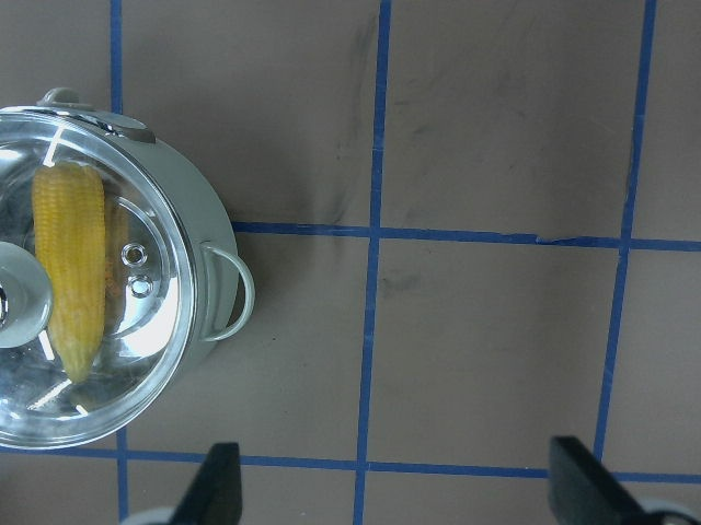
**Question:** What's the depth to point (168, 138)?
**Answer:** about 18.3 in

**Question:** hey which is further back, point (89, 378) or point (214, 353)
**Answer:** point (214, 353)

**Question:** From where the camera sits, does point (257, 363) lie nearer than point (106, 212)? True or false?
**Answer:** false

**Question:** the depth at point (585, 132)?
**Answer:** about 18.1 in

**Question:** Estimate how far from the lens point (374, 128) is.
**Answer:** about 18.2 in

